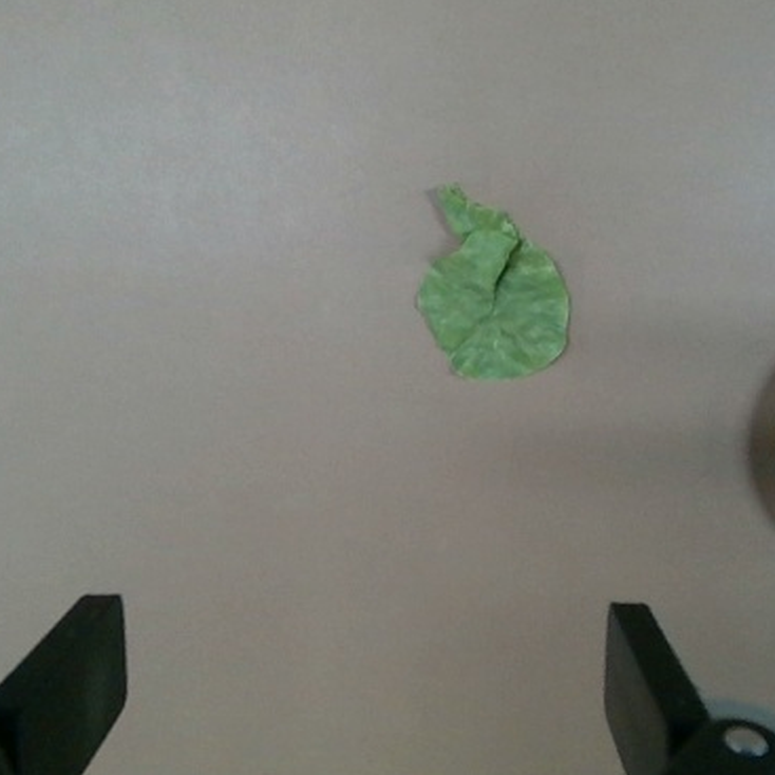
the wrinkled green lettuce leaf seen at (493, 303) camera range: 60.4 centimeters.
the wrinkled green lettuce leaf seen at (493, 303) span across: 10.7 centimeters.
